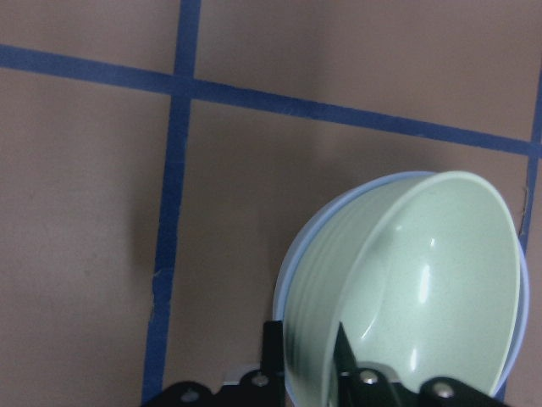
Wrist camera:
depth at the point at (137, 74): 19.0 centimetres.
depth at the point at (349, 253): 15.0 centimetres.
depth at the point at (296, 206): 22.0 centimetres.
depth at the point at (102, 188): 18.9 centimetres.
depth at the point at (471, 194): 19.3 centimetres.
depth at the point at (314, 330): 14.5 centimetres.
